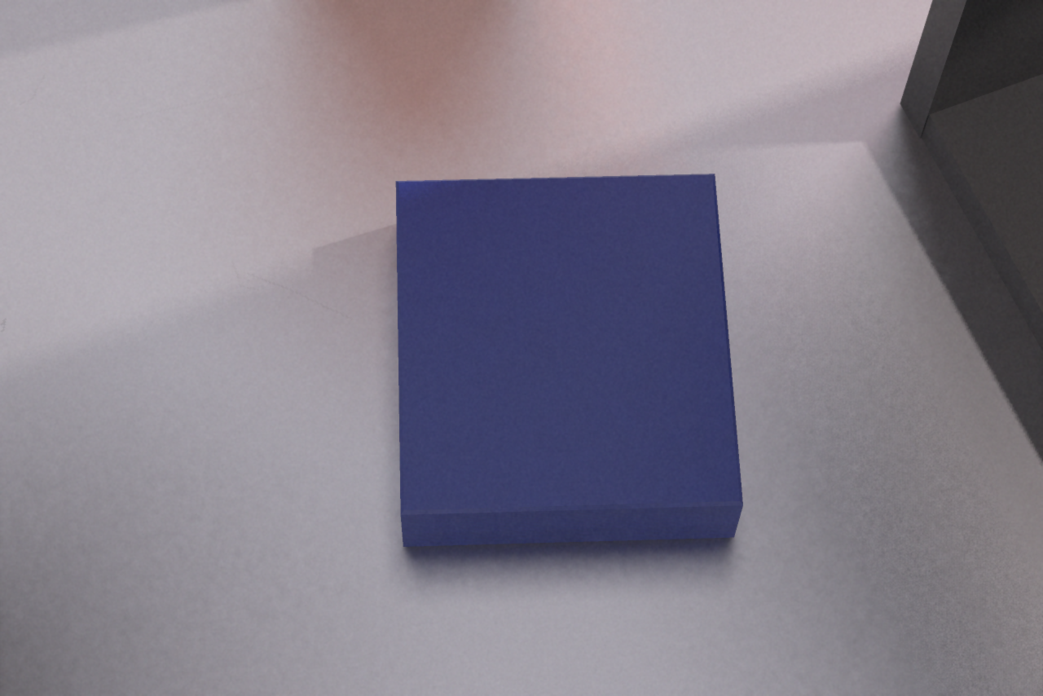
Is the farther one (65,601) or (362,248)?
(362,248)

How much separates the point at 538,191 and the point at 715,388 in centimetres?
6.7

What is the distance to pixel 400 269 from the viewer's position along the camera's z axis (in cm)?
54.6

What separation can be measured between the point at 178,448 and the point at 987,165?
0.21 metres

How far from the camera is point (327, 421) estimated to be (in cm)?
55.2

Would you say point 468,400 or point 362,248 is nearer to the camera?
point 468,400

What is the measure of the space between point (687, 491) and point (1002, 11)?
0.14 meters

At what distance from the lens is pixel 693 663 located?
1.728 ft

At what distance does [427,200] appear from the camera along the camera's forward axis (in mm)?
554

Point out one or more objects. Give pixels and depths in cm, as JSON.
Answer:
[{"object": "box", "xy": [564, 361], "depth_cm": 53.6}]

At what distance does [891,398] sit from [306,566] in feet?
0.49

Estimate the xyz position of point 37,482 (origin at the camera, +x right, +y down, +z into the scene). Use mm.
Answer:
(-116, 32, 544)

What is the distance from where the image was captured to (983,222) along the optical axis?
0.57 metres

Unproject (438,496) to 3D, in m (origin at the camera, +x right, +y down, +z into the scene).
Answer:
(-0.019, 0.034, 0.520)

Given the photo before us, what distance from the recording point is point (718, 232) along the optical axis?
0.55 metres

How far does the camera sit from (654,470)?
524 mm

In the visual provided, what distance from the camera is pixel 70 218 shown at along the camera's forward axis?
57.5 cm
